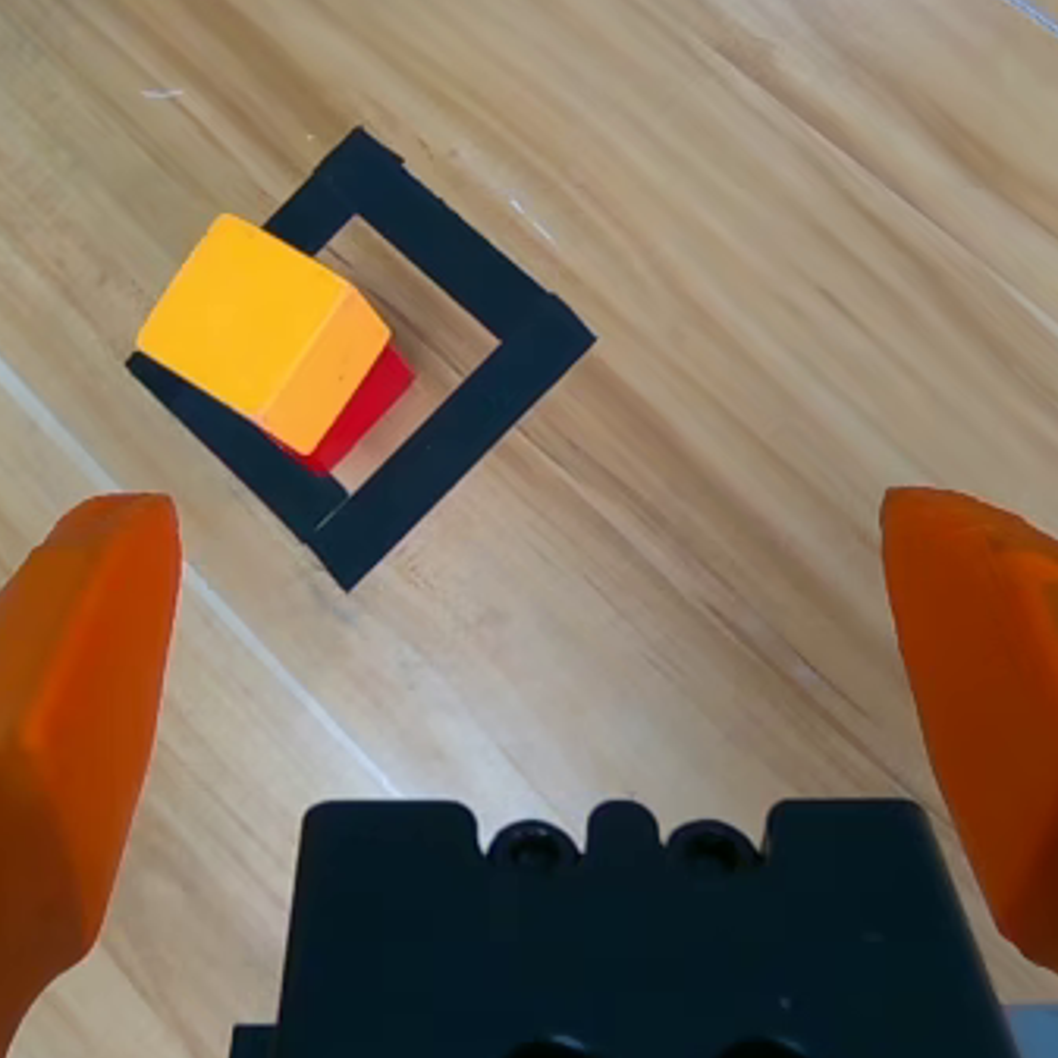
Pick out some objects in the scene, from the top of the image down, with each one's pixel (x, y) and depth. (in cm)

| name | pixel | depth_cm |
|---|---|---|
| yellow cube | [252, 321] | 28.4 |
| black square frame | [538, 337] | 35.7 |
| red cube | [390, 378] | 34.7 |

